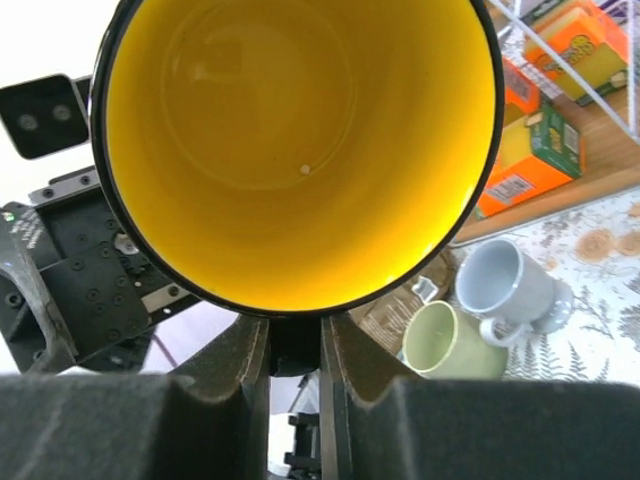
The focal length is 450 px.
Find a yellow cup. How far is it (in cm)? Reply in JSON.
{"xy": [296, 116], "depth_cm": 14.6}
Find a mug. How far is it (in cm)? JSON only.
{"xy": [462, 359], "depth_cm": 48.4}
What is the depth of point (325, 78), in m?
0.14
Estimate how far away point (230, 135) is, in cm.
14.4
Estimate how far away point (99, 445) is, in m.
0.03
